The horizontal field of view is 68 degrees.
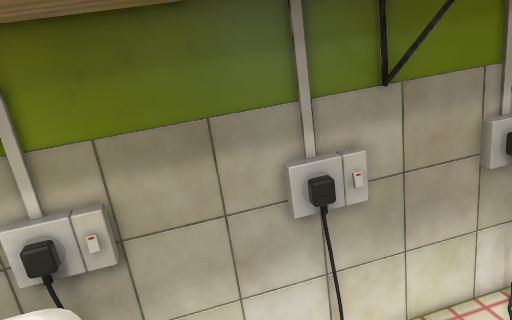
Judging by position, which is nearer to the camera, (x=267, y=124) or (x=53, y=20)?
(x=53, y=20)

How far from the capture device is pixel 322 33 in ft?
1.711

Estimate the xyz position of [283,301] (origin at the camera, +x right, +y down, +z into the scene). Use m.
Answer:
(0.046, 0.235, 0.625)

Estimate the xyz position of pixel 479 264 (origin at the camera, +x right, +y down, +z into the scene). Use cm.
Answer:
(42.6, 19.9, 71.7)

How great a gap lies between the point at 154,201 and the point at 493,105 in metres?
0.565

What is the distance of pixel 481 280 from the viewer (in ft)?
2.397

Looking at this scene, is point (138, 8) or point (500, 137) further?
point (500, 137)

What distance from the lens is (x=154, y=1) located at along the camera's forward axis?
1.416ft

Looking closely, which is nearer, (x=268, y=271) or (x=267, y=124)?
(x=267, y=124)

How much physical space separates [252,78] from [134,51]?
0.509 feet

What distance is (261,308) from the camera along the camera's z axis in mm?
618

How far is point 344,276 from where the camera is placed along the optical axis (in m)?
0.643

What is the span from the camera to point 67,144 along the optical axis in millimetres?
477

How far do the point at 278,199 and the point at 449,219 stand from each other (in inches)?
12.89

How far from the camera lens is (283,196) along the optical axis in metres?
0.572

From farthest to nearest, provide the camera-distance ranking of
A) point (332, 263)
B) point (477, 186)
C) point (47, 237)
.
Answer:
point (477, 186), point (332, 263), point (47, 237)

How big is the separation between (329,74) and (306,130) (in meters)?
0.087

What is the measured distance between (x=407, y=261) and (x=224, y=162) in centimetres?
38.6

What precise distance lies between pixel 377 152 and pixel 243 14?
29.2cm

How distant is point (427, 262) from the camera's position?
0.683 meters

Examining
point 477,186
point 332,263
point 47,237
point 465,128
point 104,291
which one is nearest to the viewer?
point 47,237

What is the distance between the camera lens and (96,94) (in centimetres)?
47.0

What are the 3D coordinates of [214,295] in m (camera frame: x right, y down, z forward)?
(-0.065, 0.212, 0.589)
